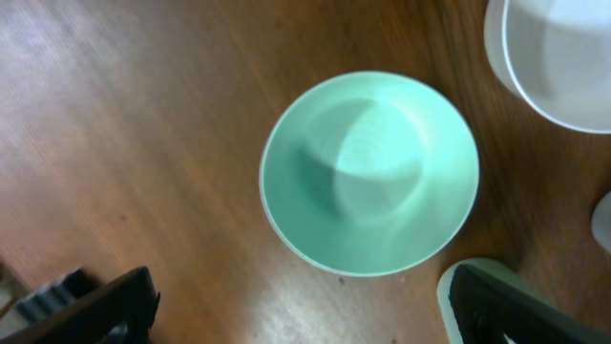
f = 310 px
I want the depth gap: how far behind the surface at (x=353, y=83) is the surface at (x=15, y=295), in cm?
10.8 centimetres.
I want the depth gap: how far behind the surface at (x=130, y=301) is the surface at (x=394, y=80), in cm?
8.1 centimetres.
what depth is the surface at (x=3, y=160) at
Measure in cm.
23.8 centimetres.
How far would I have to move to get from the surface at (x=15, y=295) to the surface at (x=130, y=301) in a straight line, in cm?
30.2 centimetres.
What is the distance between the camera and the surface at (x=58, y=317), in cm?
6.4 centimetres.
